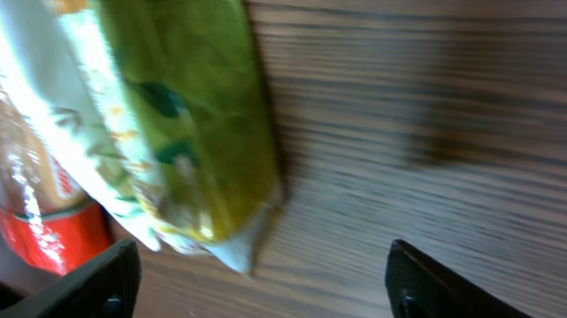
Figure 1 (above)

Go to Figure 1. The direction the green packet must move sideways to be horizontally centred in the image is right.
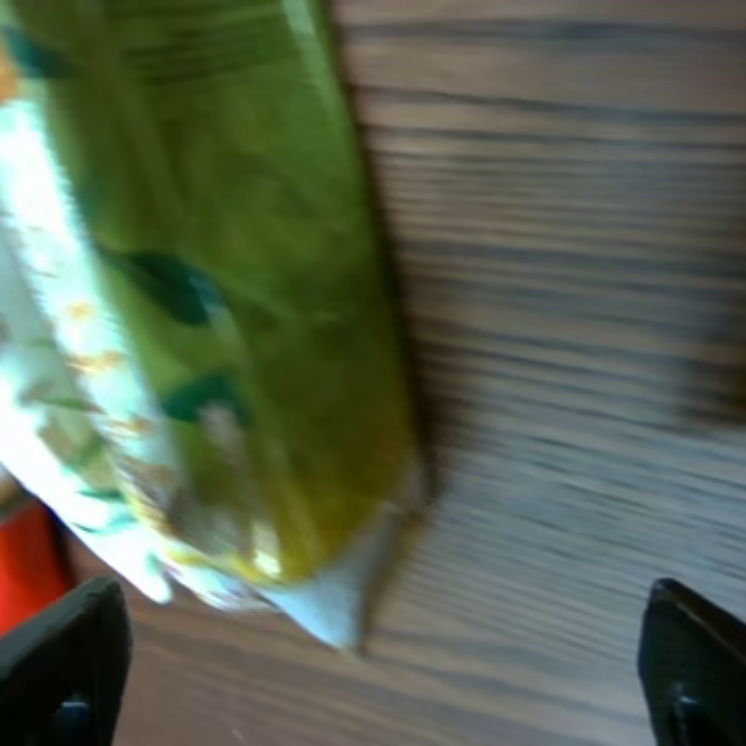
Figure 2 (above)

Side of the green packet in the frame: left.
